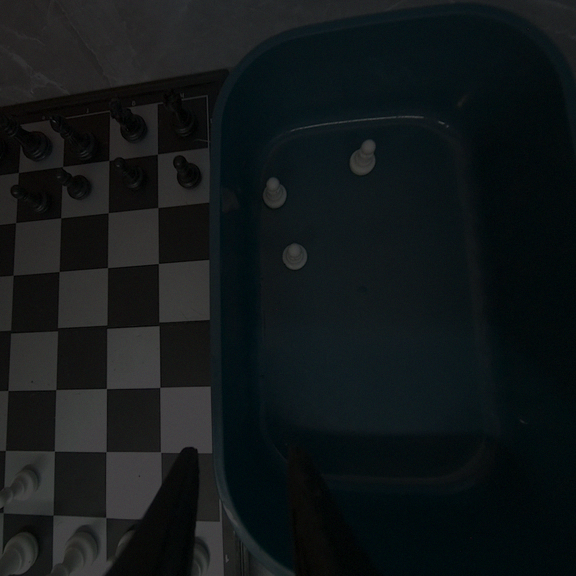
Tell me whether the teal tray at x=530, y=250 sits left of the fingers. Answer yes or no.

No

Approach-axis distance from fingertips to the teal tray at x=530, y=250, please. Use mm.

The forward offset of the teal tray at x=530, y=250 from the gripper's fingertips along the gripper's axis is 88 mm.

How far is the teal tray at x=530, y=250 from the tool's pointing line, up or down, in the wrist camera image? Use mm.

In the gripper frame, the vertical correction needed to align with the teal tray at x=530, y=250 is 27 mm up.

